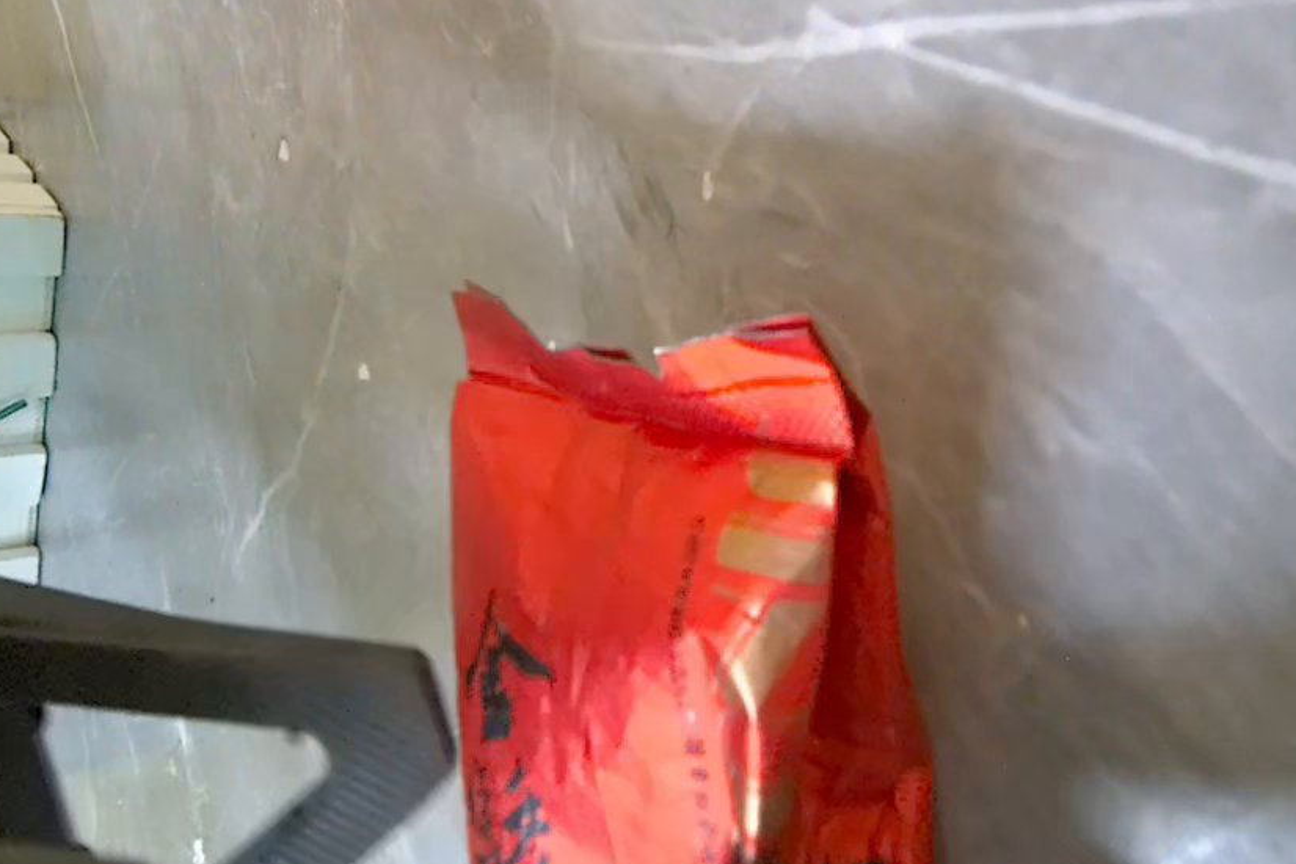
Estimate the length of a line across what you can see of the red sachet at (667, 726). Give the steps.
Physical size ≈ 5.1 cm
Endpoints: (462, 737), (918, 713)
Size in pixels = √((918 − 462)² + (737 − 713)²) = 457 px
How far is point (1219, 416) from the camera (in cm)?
9.1
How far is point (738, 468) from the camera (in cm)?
10.4
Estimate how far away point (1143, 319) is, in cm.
9.5
